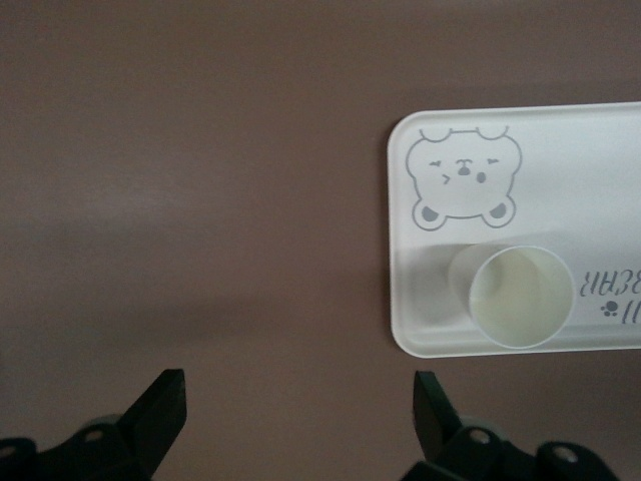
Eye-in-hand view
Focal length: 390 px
The tray near (591, 160) is the target. How far do I shift sideways and vertically to align?
Answer:
Jog 0.249 m to the right and 0.121 m up.
How far does the upright cup near (520, 297) sit to either side of the jaws?
Answer:
0.192 m to the right.
How far ahead along the tool axis is the tray near (591, 160) from the TCP?
Answer:
0.191 m in the pointing direction.
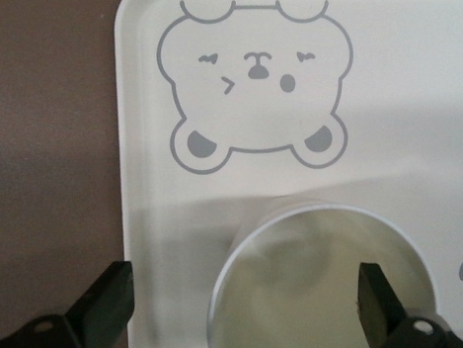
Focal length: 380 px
The upright cup near (296, 293) is the target. How far do I shift sideways and vertically to align?
Answer:
Jog 0.024 m to the right and 0.022 m down.
How far ahead along the tool axis is the upright cup near (296, 293) from the TCP?
Answer:
0.035 m in the pointing direction.
